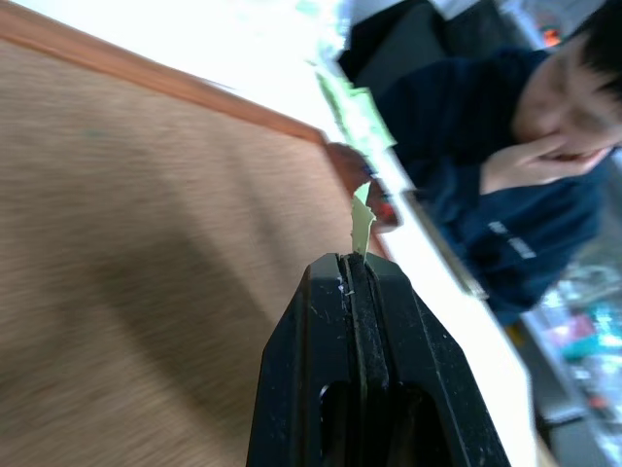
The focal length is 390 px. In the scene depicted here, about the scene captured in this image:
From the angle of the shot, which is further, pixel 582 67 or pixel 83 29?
pixel 582 67

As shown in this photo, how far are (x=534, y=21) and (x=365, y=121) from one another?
769 mm

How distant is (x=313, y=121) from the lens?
0.382m

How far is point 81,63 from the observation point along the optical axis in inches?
5.92

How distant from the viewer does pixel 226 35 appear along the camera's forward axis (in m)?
0.312

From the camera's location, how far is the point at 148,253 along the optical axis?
12.7cm

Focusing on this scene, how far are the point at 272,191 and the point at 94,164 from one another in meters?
0.105

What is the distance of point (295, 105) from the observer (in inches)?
14.22

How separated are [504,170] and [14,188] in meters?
0.570

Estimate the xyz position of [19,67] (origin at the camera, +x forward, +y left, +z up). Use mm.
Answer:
(125, 96, 56)

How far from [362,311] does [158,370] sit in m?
0.071

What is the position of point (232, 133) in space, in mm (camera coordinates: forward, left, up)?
(220, 45, 59)

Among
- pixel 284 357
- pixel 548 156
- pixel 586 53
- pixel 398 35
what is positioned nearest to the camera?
pixel 284 357

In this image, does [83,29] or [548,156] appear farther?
[548,156]

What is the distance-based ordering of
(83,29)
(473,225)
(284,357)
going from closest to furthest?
(284,357) < (83,29) < (473,225)

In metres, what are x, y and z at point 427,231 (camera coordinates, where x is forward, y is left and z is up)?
(0.526, -0.160, 0.006)

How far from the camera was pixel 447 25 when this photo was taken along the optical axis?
840 mm

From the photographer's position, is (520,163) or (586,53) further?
(520,163)

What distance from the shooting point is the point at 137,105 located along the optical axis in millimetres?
163

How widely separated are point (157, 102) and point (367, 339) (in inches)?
6.31

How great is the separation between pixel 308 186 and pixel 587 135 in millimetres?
388

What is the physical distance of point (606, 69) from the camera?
16.03 inches

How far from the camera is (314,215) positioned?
0.819 ft
